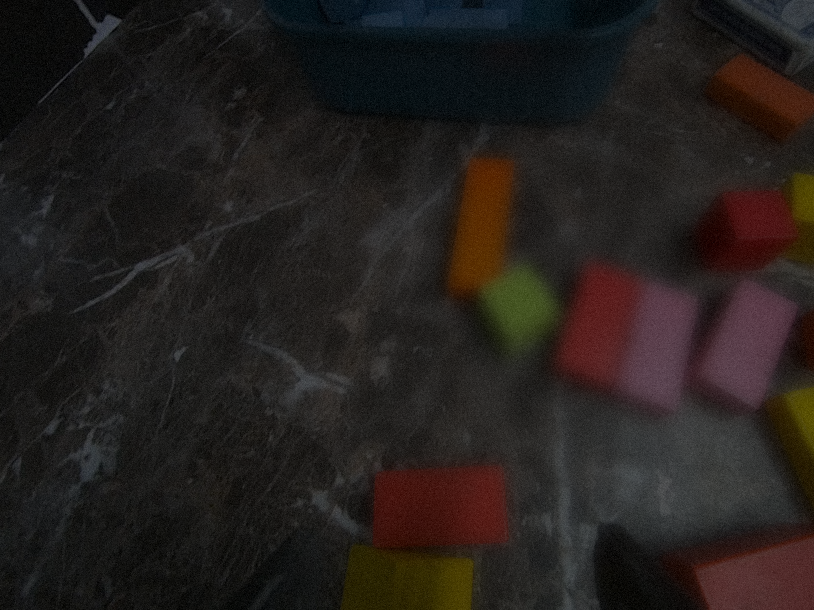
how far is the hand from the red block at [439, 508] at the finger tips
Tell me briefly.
Roughly 3.0 in.
